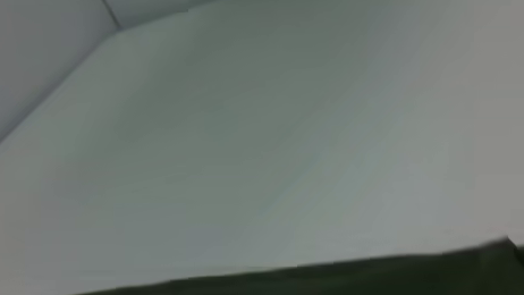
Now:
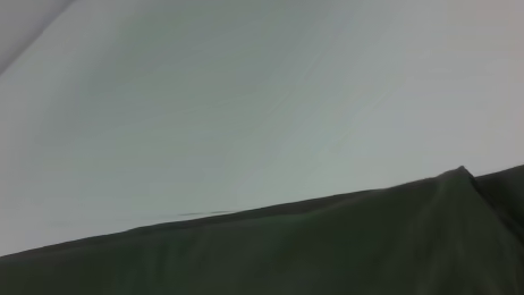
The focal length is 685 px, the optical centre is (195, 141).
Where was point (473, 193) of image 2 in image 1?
[517, 266]
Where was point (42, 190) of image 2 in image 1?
[73, 235]
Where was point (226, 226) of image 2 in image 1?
[261, 285]
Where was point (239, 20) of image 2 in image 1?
[270, 68]
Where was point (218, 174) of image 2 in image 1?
[251, 228]
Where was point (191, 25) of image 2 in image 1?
[221, 70]
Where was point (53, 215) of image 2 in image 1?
[85, 262]
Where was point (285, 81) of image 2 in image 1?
[318, 133]
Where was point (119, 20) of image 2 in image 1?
[149, 62]
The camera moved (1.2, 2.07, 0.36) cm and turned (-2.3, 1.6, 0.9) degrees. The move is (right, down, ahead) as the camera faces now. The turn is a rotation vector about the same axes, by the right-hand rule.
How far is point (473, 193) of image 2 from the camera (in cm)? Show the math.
In image 1: (517, 266)
Lens distortion: small
With the camera's turn undone = (517, 266) rotated by (2.3, -1.6, -0.9) degrees = (494, 232)
Disparity in y = 232 - 193 = 39 px
Pixels from centre = 232 - 141 = 91 px
Depth = (focal length × move down - pixels from centre × move ahead) / disparity = (685 × 2.07 - 91 × 0.36) / 39 = (1417.95 - 32.76) / 39 = 1385.19 / 39 = 35.5 cm
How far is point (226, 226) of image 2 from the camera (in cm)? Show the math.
In image 1: (261, 285)
Lens distortion: small
With the camera's turn undone = (261, 285) rotated by (2.3, -1.6, -0.9) degrees = (243, 255)
Disparity in y = 255 - 226 = 29 px
Pixels from centre = 255 - 141 = 114 px
Depth = (focal length × move down - pixels from centre × move ahead) / disparity = (685 × 2.07 - 114 × 0.36) / 29 = (1417.95 - 41.04) / 29 = 1376.91 / 29 = 47.5 cm
